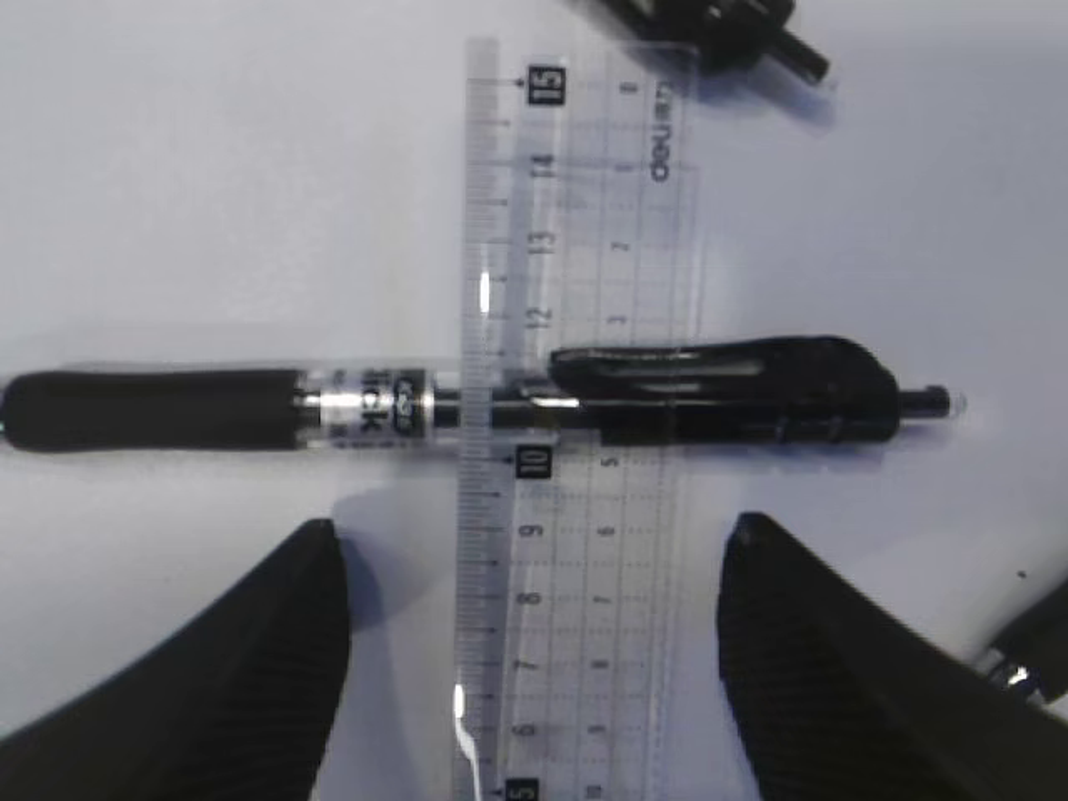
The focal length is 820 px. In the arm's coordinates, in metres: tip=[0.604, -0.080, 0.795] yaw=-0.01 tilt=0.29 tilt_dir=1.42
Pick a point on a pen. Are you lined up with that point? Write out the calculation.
Pen: pixel (453, 406)
Spot straight below the gripper: (527, 534)
Error right in the image ≈ -0.011 m
Error up in the image ≈ 0.020 m
Image right, in the arm's axes = (cos(yaw), sin(yaw)) = (cos(-0.01), sin(-0.01)) = (1.000, -0.010)
Image up, in the arm's axes = (-sin(yaw), cos(yaw)) = (0.010, 1.000)
Move = error right × image right + error up × image up = -0.011 × (1.000, -0.010) + 0.020 × (0.010, 1.000) = (-0.011, 0.020) m
Goal = tip + move = (0.604, -0.080) + (-0.011, 0.020) = (0.593, -0.060) m
Distance to move = √((-0.011)² + 0.020²) = 0.023 m
Lined up (within 0.02 m)? 0.023 ≥ 0.02, so no
